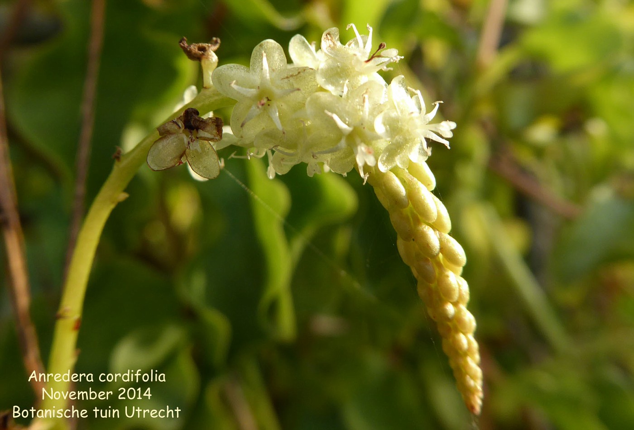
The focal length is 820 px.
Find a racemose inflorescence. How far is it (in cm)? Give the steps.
Position in the image: (344, 141)
Edge pixels: (214, 40), (480, 407)
Span in the image = sqrt((480 - 214)^2 + (407 - 40)^2) = 453 px
Actual span: about 2.5 cm
Depth = focal length * actual span / span in the image = 820 * 2.5 / 453 = 4.5 cm
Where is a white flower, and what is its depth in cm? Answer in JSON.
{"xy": [264, 89], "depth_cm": 4.5}
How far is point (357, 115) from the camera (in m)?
0.044
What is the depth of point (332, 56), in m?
0.044
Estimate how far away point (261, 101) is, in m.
0.045
